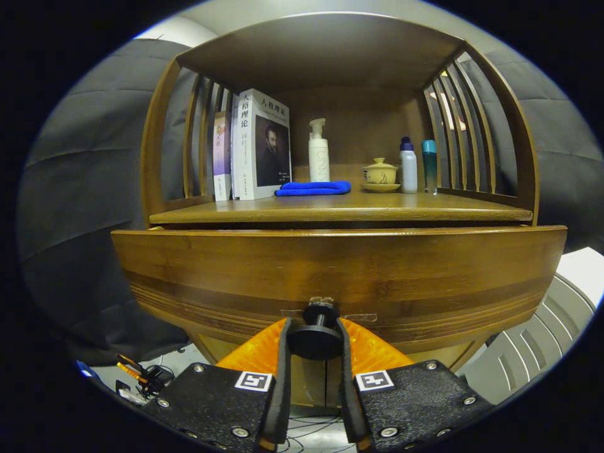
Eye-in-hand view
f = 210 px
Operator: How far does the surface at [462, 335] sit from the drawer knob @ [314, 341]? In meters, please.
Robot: 0.149 meters
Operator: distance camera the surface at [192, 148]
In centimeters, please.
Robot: 36.7 centimeters
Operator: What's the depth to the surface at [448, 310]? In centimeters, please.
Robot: 12.3 centimeters
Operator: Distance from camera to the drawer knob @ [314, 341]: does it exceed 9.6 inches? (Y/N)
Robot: N
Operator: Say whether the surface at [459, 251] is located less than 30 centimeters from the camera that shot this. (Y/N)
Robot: Y
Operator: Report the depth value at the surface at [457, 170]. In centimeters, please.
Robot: 34.6 centimeters
